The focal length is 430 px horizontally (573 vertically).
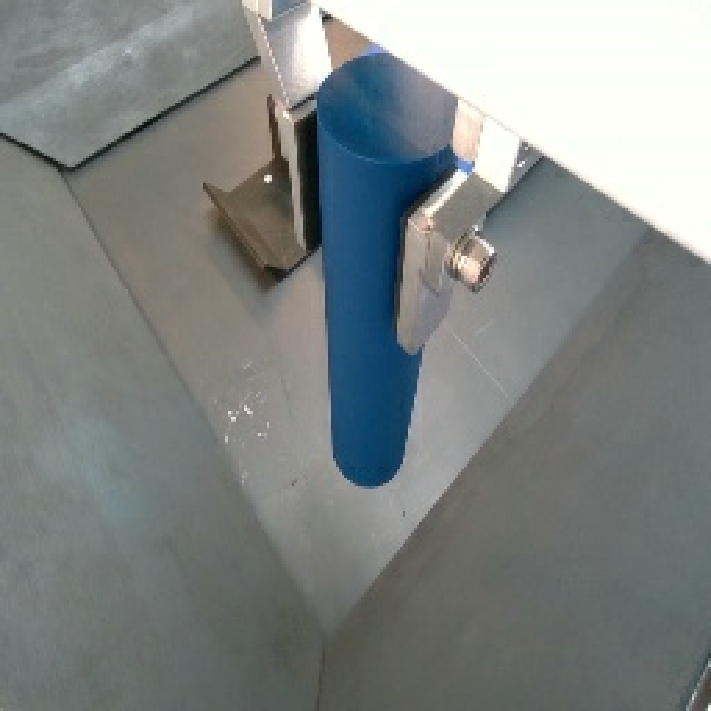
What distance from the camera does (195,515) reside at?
347 millimetres

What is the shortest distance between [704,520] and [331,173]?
28.0 centimetres

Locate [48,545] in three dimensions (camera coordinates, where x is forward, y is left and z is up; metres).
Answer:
(0.268, 0.186, -0.089)

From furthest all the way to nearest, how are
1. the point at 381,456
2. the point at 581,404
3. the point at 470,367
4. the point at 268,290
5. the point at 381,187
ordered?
the point at 268,290, the point at 470,367, the point at 581,404, the point at 381,456, the point at 381,187

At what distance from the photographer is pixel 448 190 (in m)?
0.111

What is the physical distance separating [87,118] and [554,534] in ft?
2.062

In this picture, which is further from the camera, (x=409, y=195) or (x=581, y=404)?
(x=581, y=404)

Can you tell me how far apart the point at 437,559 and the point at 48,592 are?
0.266 metres

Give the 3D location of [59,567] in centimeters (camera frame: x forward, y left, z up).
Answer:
(26.4, 17.7, -9.8)

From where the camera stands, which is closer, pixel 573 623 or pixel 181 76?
pixel 573 623

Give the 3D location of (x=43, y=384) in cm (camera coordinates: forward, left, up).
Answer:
(33.3, 23.6, -1.7)

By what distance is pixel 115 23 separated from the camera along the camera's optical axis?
1.814 ft

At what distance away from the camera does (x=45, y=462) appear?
0.298 metres

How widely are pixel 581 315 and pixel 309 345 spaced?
0.306 metres

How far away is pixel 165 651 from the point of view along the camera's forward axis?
0.272 metres

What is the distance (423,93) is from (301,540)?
1.081ft

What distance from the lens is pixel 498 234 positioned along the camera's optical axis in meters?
0.525

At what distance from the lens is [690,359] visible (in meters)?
0.349

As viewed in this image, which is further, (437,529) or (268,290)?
(268,290)

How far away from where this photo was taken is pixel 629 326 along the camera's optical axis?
0.421 m

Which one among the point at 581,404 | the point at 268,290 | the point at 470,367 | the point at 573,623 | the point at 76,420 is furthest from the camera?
the point at 268,290

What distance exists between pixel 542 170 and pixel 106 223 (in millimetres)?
555

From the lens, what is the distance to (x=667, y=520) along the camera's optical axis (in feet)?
0.878
